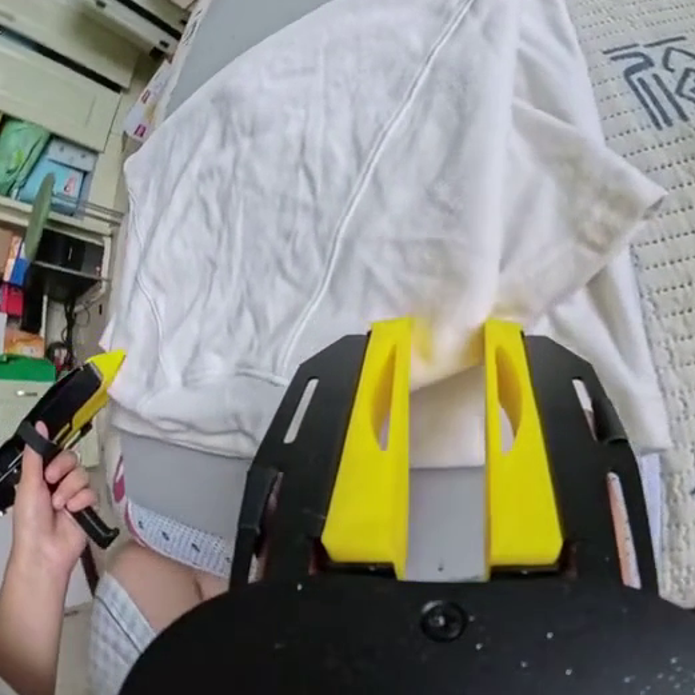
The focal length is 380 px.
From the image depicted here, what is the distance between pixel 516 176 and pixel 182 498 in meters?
0.347

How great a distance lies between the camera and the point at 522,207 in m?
0.157

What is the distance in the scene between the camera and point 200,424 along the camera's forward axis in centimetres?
27.5

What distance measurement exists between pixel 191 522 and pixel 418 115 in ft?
1.143

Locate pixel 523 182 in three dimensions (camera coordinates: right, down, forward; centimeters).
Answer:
(8.2, -8.1, 15.8)

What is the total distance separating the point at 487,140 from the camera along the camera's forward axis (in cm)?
16.2

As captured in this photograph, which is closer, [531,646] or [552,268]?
[531,646]

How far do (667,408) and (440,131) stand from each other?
0.610ft

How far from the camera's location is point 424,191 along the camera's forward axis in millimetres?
182

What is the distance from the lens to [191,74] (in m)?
0.428

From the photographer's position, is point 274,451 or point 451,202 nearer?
point 274,451

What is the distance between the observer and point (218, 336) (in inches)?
10.75

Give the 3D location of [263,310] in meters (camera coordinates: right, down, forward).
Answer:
(-0.056, -0.024, 0.249)

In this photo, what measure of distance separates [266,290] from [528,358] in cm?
19.2

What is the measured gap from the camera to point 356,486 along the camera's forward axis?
7.3 cm

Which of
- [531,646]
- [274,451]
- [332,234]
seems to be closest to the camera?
[531,646]

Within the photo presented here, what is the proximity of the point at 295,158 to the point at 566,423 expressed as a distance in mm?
242

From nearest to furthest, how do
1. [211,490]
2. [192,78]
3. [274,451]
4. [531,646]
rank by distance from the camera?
[531,646] → [274,451] → [211,490] → [192,78]

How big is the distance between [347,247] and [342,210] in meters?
0.025

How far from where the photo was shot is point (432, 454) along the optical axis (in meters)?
0.179

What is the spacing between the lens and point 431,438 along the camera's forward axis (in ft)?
0.591

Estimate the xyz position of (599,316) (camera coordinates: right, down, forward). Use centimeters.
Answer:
(11.2, -1.4, 14.3)
